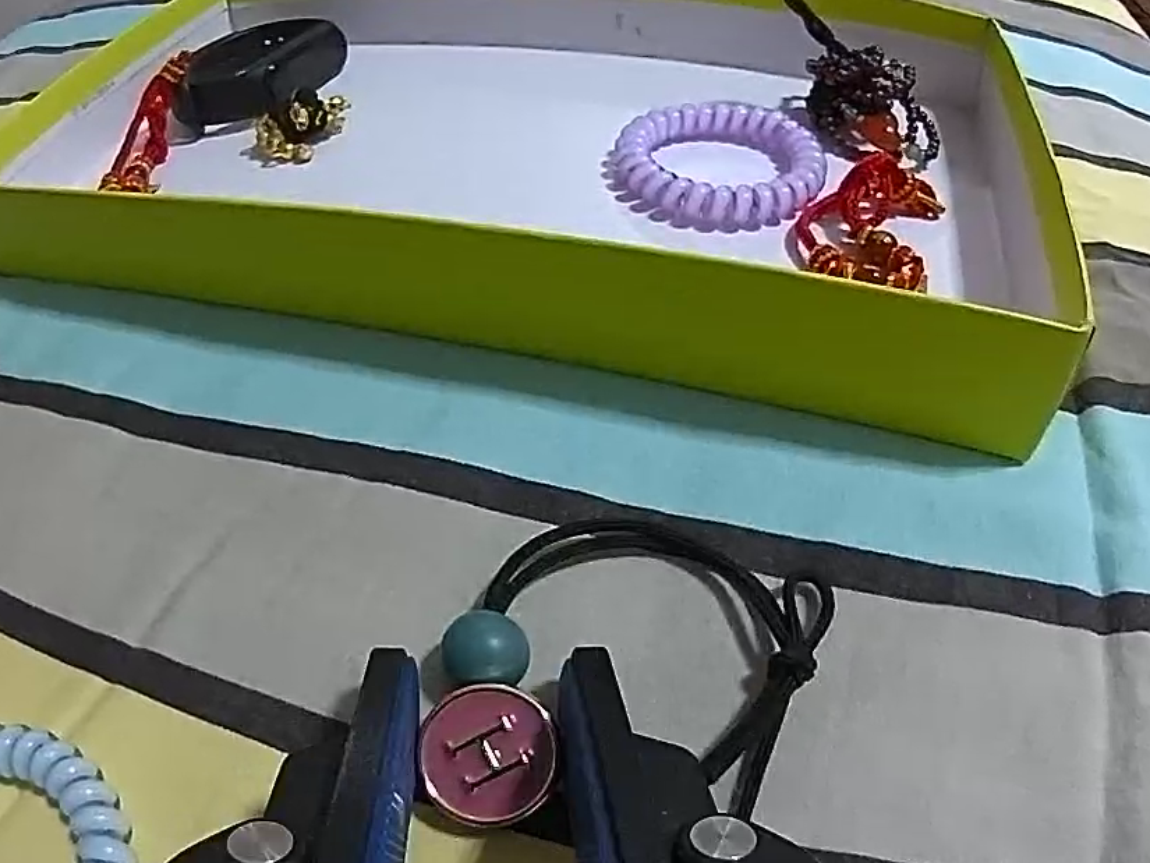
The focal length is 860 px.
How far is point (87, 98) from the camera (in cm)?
24.4
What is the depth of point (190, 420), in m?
0.17
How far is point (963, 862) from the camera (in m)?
0.10
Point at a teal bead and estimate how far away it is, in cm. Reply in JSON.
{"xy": [483, 648], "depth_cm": 12.3}
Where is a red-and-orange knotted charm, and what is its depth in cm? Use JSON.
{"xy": [877, 190], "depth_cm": 17.8}
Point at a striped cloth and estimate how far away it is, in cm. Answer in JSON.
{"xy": [1117, 674], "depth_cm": 11.1}
